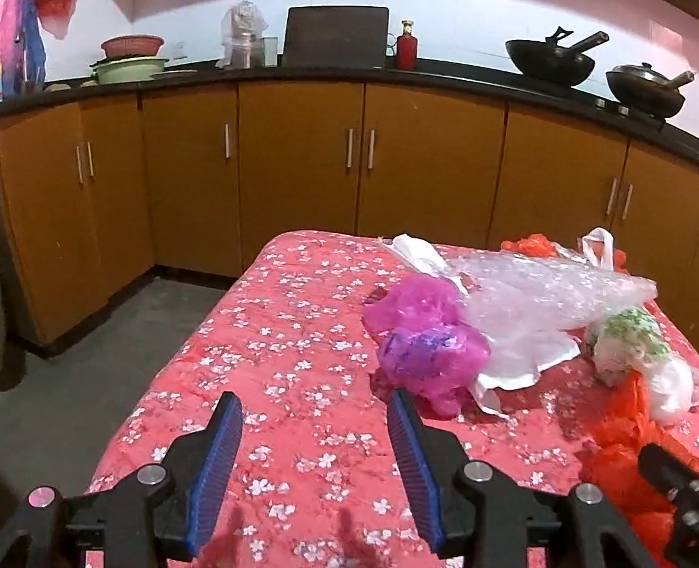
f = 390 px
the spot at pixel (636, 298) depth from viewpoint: 8 inches
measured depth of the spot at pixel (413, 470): 3 inches
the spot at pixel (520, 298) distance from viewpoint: 8 inches
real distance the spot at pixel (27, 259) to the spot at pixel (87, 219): 10 inches
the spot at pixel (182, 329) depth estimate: 45 inches
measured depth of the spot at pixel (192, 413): 9 inches
